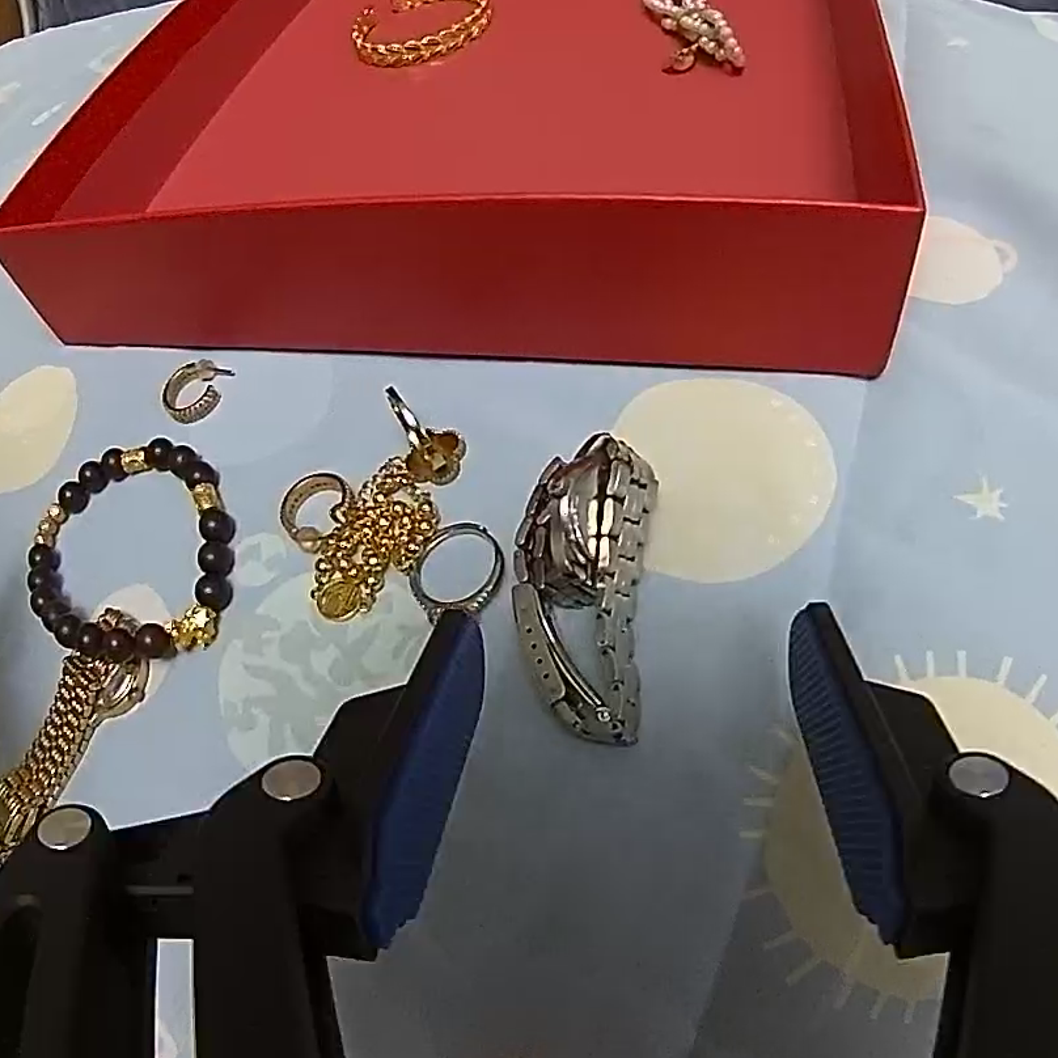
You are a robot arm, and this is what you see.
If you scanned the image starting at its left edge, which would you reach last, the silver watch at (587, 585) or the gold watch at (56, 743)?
the silver watch
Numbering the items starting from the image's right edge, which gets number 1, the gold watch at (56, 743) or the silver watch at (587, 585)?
the silver watch
